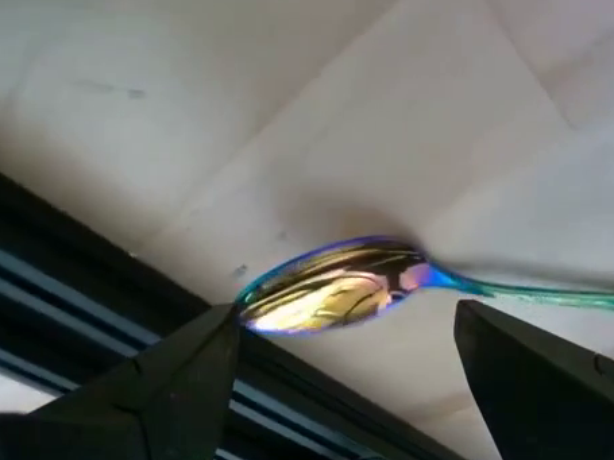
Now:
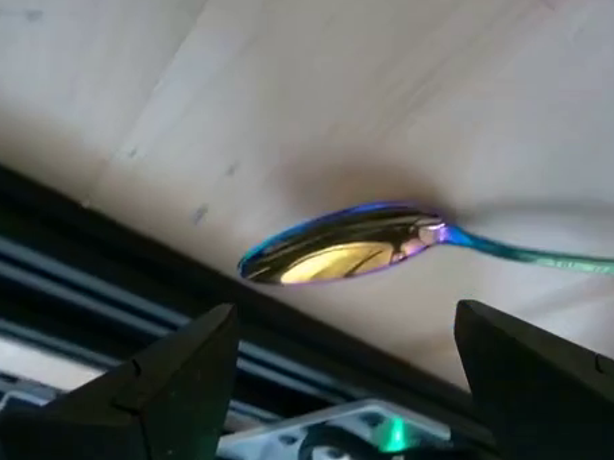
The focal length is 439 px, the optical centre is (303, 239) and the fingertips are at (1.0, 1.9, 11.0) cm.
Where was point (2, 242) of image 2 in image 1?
[42, 277]
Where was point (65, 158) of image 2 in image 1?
[127, 212]
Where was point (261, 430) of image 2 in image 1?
out of view
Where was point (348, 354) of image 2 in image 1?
[354, 412]
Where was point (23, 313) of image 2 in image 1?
[35, 350]
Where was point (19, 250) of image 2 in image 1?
[57, 286]
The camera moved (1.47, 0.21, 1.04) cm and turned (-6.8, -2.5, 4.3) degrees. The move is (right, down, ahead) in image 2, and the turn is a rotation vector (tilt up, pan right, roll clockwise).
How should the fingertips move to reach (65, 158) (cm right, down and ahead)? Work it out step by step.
In image 1: (127, 212)
Lens distortion: small
With the camera's turn undone = (127, 212) rotated by (6.8, 2.5, -4.3) degrees = (143, 173)
Parallax in x = 143 - 65 = 78 px
Pixels from centre = 143 - 303 = -160 px
Depth = (focal length × move right - pixels from centre × move ahead) / parallax = (439 × 1.47 - (-160) × 1.04) / 78 = (645.33 - (-166.4)) / 78 = 811.73 / 78 = 10.4 cm
Right of the camera = (x - centre x) × depth / focal length = (65 - 303) × 10.4 / 439 = -5.6 cm
Down from the camera = (y - centre y) × depth / focal length = (158 - 239) × 10.4 / 439 = -1.9 cm
From the fingertips = (right, down, depth) - fingertips = (-5.6, -1.9, 10.4) - (1.0, 1.9, 11.0) = (-6.6, -3.8, -0.6) cm
If I closed now, would that point be between the fingertips? no
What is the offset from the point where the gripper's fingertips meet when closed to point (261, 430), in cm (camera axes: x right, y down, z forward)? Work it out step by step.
In image 1: out of view, so can't triangulate
Estimated depth ≈ 18.2 cm
Right of the camera = (x - centre x) × depth / focal length = (261 - 303) × 18.2 / 439 = -1.7 cm
Down from the camera = (y - centre y) × depth / focal length = (430 - 239) × 18.2 / 439 = 7.9 cm
From the fingertips = (right, down, depth) - fingertips = (-1.7, 7.9, 18.2) - (1.0, 1.9, 11.0) = (-2.7, 6.0, 7.2) cm
If I closed now, would that point be between the fingertips? no
